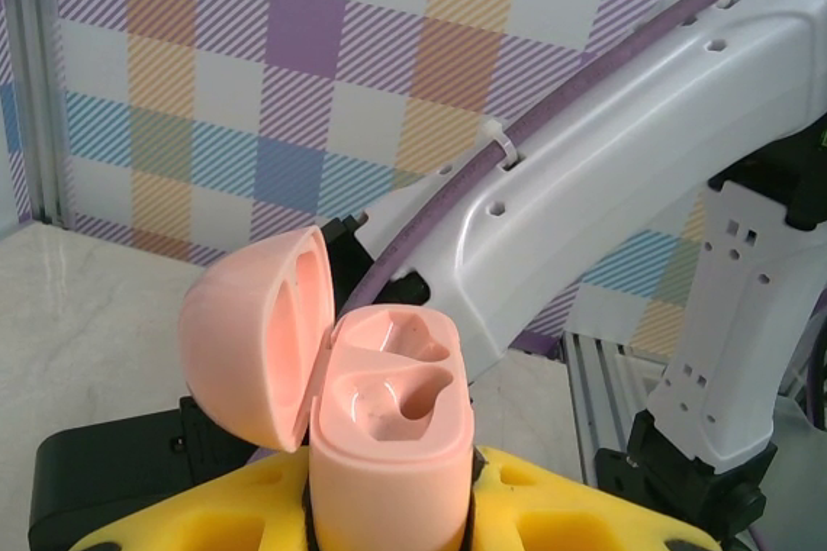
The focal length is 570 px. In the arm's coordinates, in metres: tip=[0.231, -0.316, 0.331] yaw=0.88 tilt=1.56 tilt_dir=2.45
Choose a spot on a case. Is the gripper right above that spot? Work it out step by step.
Case: pixel (388, 474)
Going straight down, the gripper lands at: (391, 482)
Offset right in the image ≈ -0.006 m
Offset up in the image ≈ -0.021 m
Image right, in the arm's axes = (cos(yaw), sin(yaw)) = (cos(0.88), sin(0.88)) = (0.637, 0.771)
Image up, in the arm's axes = (-sin(yaw), cos(yaw)) = (-0.771, 0.637)
Move = offset right × image right + offset up × image up = -0.006 × (0.637, 0.771) + (-0.021) × (-0.771, 0.637) = (0.012, -0.018) m
Target = tip + move = (0.231, -0.316) + (0.012, -0.018) = (0.243, -0.334) m
Length of the move = √(0.012² + (-0.018)²) = 0.022 m
Lined up (within 0.02 m)? 0.022 ≥ 0.02, so no
